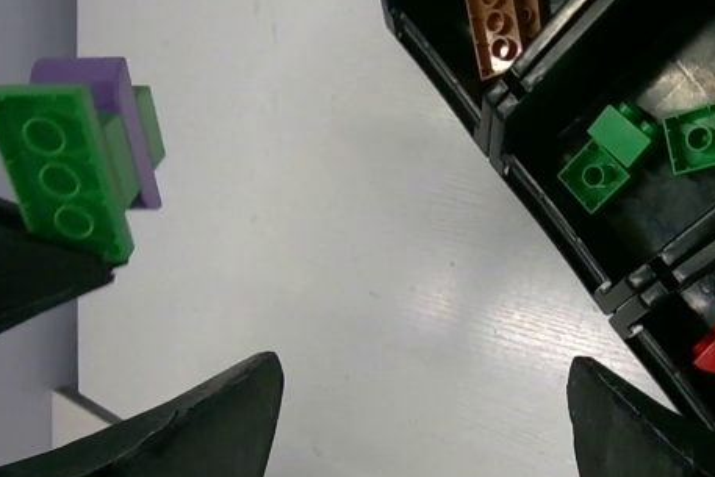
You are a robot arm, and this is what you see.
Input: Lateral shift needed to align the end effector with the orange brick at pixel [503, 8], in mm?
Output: My estimate is 39mm to the right.
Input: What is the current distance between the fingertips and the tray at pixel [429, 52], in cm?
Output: It's 28.5cm.
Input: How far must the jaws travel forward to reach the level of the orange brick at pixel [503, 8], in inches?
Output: Around 11.4in to go.
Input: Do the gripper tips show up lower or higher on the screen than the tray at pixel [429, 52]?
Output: In the photo, the gripper tips appear lower than the tray at pixel [429, 52].
